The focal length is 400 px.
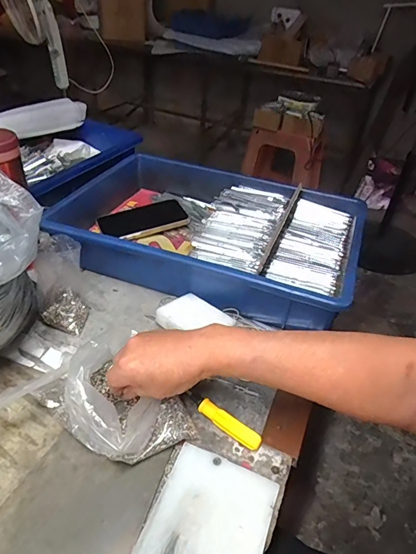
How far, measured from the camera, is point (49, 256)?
47.1cm

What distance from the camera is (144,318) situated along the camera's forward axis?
0.515 meters

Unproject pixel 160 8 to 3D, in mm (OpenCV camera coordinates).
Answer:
(-209, -1189, 1763)

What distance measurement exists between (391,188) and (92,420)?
2.094m

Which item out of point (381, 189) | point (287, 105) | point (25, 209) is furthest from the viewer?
point (381, 189)

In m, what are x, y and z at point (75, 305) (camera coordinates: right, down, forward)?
(-0.166, 0.036, 0.498)

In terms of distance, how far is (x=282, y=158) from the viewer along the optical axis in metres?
1.713

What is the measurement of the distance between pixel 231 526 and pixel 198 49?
1944 millimetres

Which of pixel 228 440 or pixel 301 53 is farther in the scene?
pixel 301 53

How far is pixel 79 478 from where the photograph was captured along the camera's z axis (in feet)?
1.152

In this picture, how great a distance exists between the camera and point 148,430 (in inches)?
14.81

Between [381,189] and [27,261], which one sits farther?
[381,189]

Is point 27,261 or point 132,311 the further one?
point 132,311

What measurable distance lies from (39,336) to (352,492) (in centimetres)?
87.0

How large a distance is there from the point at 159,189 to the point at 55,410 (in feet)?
1.562

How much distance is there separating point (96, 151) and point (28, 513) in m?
0.712

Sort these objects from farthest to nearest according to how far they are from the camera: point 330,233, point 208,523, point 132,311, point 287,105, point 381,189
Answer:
point 381,189 → point 287,105 → point 330,233 → point 132,311 → point 208,523

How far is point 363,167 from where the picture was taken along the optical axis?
2.317 metres

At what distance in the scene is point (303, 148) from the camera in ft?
5.286

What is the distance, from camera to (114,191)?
0.734 meters

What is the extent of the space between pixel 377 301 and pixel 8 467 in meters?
1.422

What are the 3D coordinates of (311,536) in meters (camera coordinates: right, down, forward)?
(0.231, 0.581, 0.891)

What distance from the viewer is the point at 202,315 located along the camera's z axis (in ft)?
1.609
